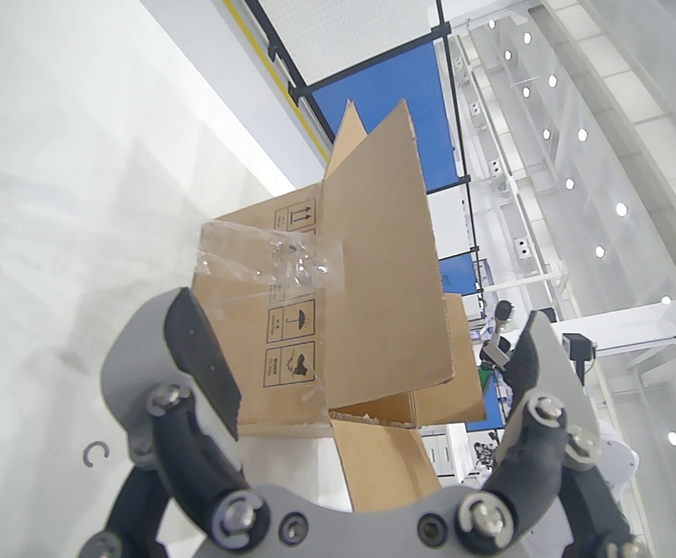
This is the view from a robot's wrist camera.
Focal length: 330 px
> Along the viewing direction, how far away is the surface at (x=378, y=426)? Roughly is fine.
about 0.33 m
> how much behind the surface at (x=207, y=187) is the surface at (x=461, y=204)
Roughly is fine.
about 3.02 m
> From where this photo was taken, how far away is the surface at (x=58, y=516)? Roughly is fine.
about 0.21 m
> Checking: how far is the surface at (x=444, y=312) from my camera right now? Roughly is fine.
about 0.19 m
> Please compute the straight-line distance between the surface at (x=58, y=516) and the surface at (x=469, y=276). Roughly is fine.
about 4.47 m
> How far off is the surface at (x=207, y=187) from the surface at (x=461, y=204)? Roughly is fine.
about 3.43 m
